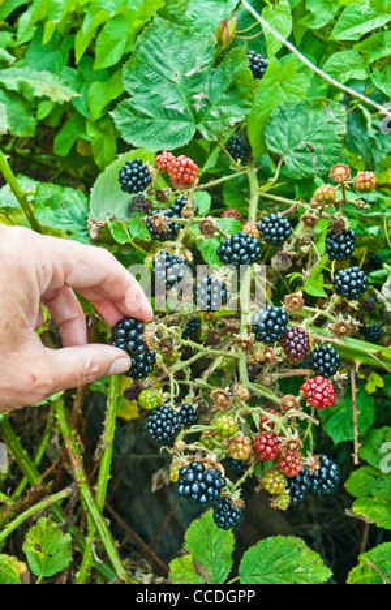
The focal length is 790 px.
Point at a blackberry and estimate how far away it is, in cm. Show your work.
Pixel: (133, 347)
Edge pixels: (120, 319), (146, 376)
Size in the image = sqrt((146 - 120)^2 + (376 - 319)^2) = 63 px
Real size: about 2.7 cm
Distance from the camera = focal length * real size / size in the image = 790 * 2.7 / 63 = 33.9 cm
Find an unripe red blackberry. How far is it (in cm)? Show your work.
Pixel: (296, 344)
Edge pixels: (295, 326), (297, 363)
Size in the image = sqrt((297 - 295)^2 + (363 - 326)^2) = 37 px
Real size: about 1.6 cm
Distance from the camera = focal length * real size / size in the image = 790 * 1.6 / 37 = 34.2 cm
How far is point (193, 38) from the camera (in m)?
0.40
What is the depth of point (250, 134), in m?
0.40
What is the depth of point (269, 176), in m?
0.44
